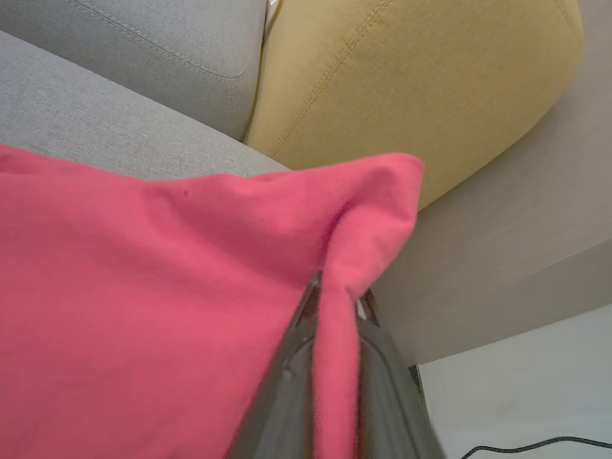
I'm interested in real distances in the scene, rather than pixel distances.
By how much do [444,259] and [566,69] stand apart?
284 mm

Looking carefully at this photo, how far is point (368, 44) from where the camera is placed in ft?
1.142

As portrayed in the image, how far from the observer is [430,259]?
499mm

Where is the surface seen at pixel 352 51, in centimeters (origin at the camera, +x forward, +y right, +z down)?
(35.8, 5.3, -19.6)

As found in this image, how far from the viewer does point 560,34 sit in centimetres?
33.4

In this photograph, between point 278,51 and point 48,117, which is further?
point 278,51

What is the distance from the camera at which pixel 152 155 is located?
0.272m

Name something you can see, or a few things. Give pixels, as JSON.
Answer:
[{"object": "red garment", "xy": [116, 287]}]

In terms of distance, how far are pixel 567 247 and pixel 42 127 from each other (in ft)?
1.676

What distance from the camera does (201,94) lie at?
45.8cm

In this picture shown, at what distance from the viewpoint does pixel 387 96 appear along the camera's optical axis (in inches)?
14.84

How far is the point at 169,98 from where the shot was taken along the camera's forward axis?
0.442 m

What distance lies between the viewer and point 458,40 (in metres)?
0.329

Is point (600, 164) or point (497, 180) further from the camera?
point (497, 180)

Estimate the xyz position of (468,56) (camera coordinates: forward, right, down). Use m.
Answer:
(0.338, 0.177, -0.188)

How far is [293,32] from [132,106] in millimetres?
303
